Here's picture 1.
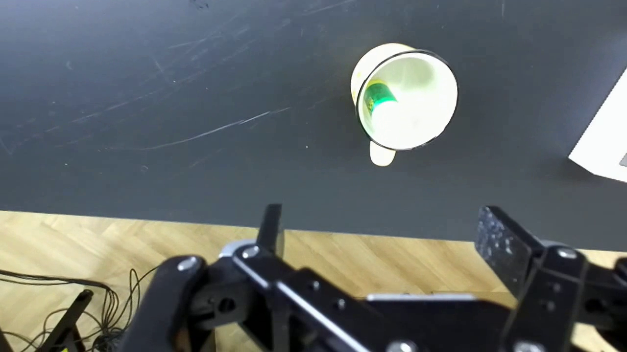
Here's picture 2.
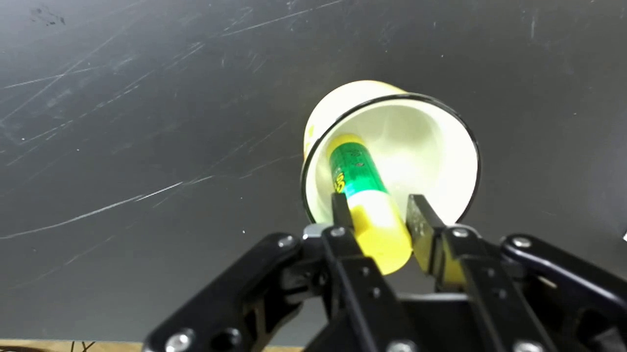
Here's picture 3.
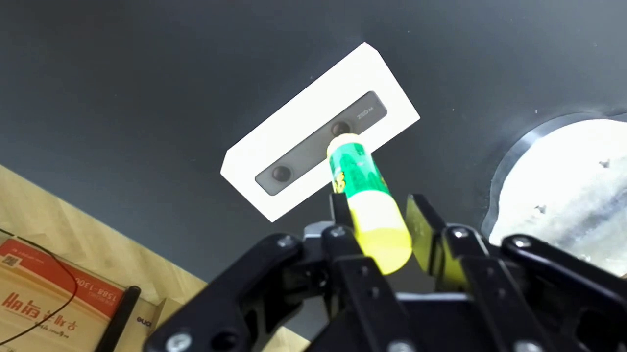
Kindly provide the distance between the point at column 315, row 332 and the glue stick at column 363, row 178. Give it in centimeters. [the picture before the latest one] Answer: About 22.3 centimeters, straight-line.
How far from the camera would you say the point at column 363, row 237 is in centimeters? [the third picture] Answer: It's 15.0 centimeters away.
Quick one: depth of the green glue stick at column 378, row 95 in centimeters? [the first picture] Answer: 34.8 centimeters, roughly.
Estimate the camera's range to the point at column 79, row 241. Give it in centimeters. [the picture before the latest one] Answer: Its depth is about 28.9 centimeters.
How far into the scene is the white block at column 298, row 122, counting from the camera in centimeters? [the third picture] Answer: I'd estimate 28.8 centimeters.
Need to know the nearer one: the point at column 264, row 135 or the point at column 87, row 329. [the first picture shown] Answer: The point at column 264, row 135, by the look of it.
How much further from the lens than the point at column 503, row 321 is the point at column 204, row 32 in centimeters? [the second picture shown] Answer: By about 15.7 centimeters.
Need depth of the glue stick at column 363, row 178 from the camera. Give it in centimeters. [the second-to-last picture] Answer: Around 18.5 centimeters.
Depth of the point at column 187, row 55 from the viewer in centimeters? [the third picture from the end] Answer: The point at column 187, row 55 sits about 38.9 centimeters away.
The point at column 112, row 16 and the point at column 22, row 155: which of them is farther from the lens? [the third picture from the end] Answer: That's the point at column 22, row 155.
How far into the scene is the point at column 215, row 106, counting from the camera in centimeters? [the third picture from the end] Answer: It's roughly 41.7 centimeters from the lens.
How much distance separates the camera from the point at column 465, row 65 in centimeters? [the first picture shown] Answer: Estimated at 40.4 centimeters.
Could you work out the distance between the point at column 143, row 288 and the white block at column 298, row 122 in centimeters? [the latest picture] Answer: They're about 135.6 centimeters apart.
